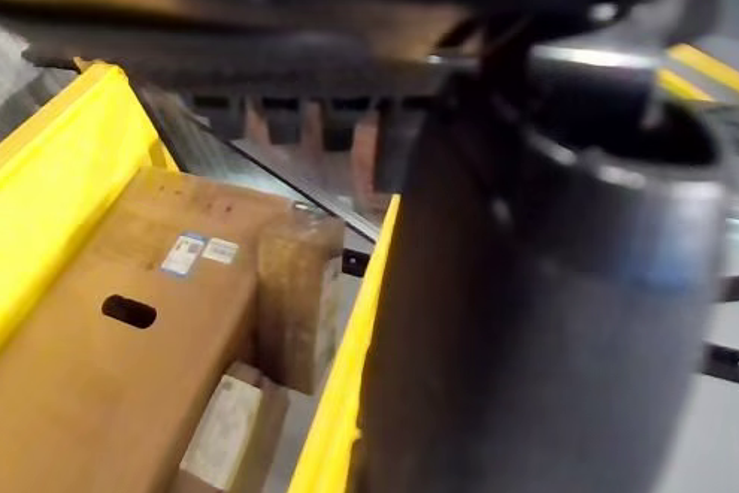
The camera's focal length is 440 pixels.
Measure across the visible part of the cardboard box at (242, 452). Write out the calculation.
Physical span ≈ 9.6 cm
Endpoints: (194, 433), (270, 464)
Span in the image = sqrt((270 - 194)^2 + (464 - 433)^2) = 82 px
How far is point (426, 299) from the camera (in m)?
0.069
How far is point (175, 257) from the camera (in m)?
0.603
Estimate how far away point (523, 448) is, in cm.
6.2
